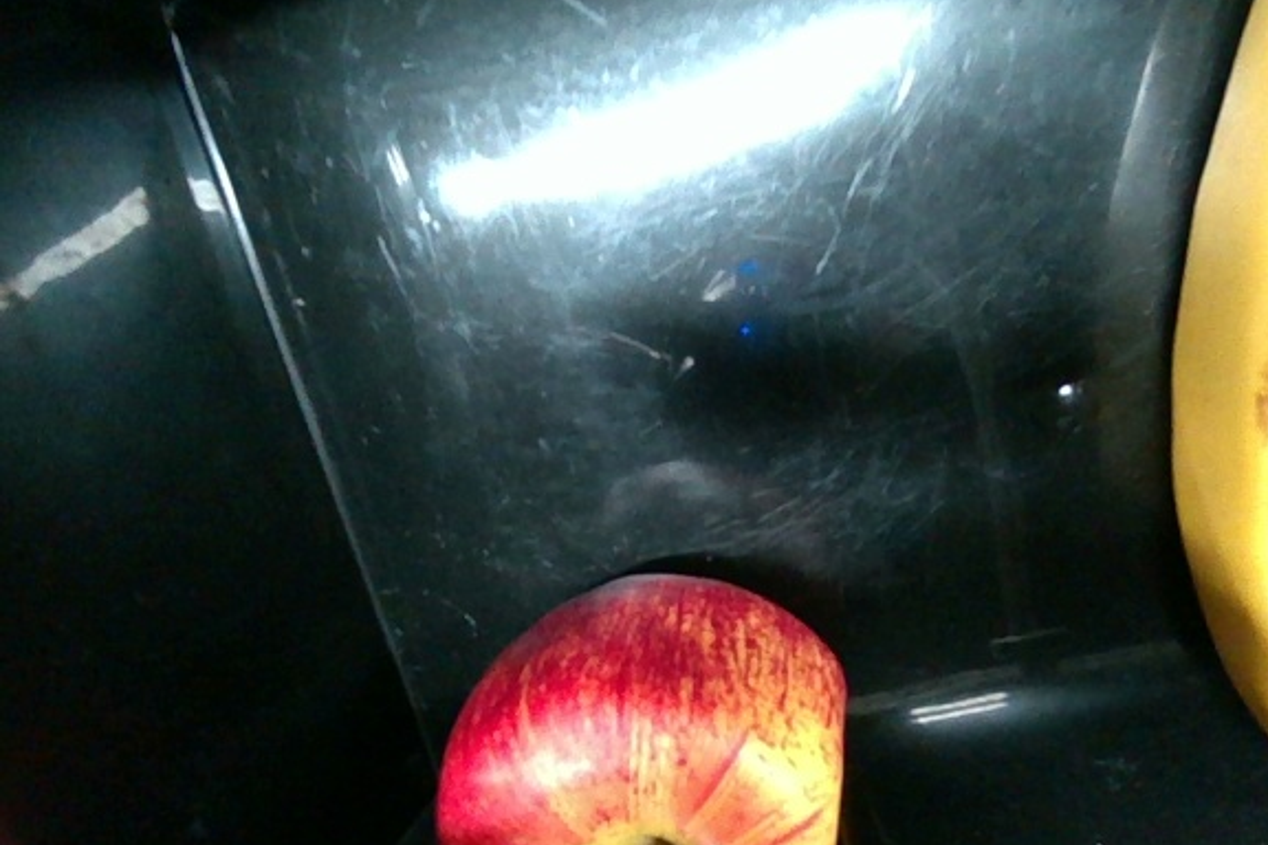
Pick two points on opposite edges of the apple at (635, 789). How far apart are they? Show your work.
Actual span ≈ 6.1 cm
Edges: (439, 789), (842, 789)
Span in pixels = 842 - 439 = 403 px
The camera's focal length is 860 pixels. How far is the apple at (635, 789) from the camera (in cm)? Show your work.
Depth = focal length × actual span / span in pixels = 860 × 6.1 / 403 = 13.0 cm
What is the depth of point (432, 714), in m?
0.188
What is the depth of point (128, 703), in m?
0.124
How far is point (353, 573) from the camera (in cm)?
17.8
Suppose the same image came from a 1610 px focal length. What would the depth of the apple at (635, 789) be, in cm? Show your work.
Depth = focal length × actual span / span in pixels = 1610 × 6.1 / 403 = 24.4 cm
